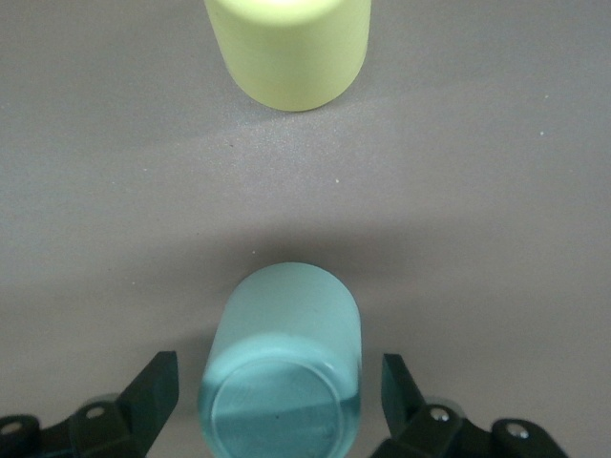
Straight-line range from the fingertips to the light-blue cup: 1.8 in.
